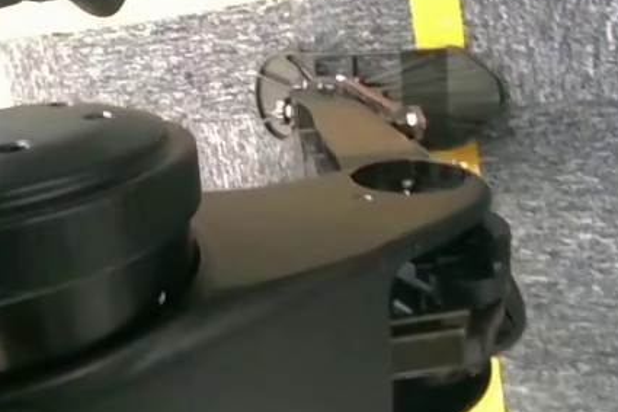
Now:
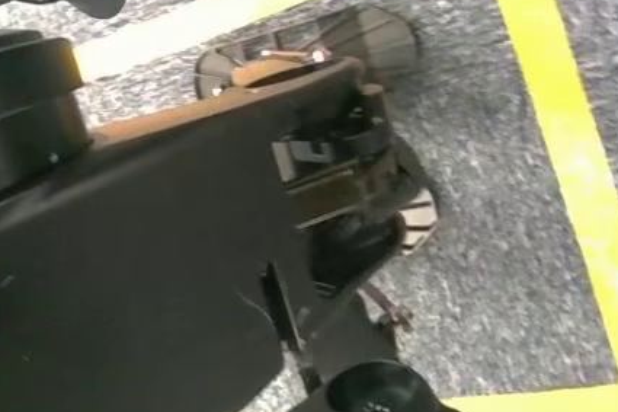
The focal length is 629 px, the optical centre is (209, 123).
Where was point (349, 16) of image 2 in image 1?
[436, 58]
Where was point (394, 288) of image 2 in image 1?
hidden
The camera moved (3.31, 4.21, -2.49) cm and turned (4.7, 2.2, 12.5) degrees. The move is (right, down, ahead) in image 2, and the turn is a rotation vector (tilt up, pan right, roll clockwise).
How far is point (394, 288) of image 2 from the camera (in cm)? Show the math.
Same point in image 1: hidden, so can't triangulate
Estimated depth ≈ 63.3 cm
